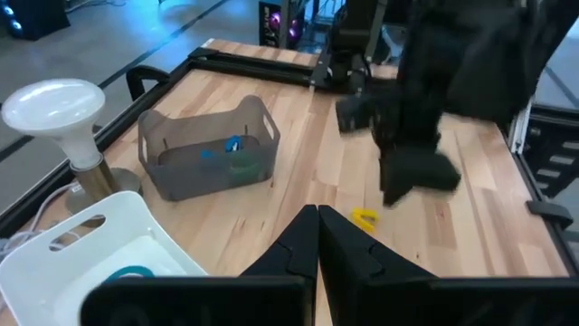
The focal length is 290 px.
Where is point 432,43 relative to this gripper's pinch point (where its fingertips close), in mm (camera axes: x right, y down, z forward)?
(104, -119, 126)

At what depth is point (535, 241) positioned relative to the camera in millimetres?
424

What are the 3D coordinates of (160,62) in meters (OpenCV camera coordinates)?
(-1.160, -0.920, 2.583)

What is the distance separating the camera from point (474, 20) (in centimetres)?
20.8

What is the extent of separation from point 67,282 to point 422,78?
1.428ft

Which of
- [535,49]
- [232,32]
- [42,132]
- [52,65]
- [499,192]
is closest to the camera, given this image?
[535,49]

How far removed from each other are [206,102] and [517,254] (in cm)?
60.8

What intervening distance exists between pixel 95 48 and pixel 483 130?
10.562ft

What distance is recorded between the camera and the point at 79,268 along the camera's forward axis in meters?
0.337

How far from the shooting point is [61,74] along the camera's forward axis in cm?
234.7

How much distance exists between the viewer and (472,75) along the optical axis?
208mm

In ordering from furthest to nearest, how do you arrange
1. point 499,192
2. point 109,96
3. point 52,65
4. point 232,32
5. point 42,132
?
point 232,32, point 52,65, point 109,96, point 499,192, point 42,132

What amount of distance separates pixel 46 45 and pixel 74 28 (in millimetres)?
439

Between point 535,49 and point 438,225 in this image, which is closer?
point 535,49

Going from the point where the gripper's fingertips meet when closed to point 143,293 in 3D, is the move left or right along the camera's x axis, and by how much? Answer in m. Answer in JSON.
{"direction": "left", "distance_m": 0.028}

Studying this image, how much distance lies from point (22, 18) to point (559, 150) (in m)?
3.845

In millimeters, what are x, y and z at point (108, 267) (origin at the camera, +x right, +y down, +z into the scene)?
(-221, 123, 351)

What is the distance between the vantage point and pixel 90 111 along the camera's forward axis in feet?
1.035

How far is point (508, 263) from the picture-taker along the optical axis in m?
0.394

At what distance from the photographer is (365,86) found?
0.693 metres

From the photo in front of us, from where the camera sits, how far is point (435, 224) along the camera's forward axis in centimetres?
43.6

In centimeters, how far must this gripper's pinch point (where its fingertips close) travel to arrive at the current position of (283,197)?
34.7

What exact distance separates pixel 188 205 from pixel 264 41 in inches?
92.68

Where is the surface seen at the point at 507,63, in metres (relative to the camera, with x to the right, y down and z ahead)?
(0.153, -0.072, 0.205)

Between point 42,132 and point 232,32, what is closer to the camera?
point 42,132

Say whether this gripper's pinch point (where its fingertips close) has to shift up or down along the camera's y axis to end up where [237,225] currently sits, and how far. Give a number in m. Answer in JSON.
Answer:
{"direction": "down", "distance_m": 0.064}

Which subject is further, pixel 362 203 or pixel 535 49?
pixel 362 203
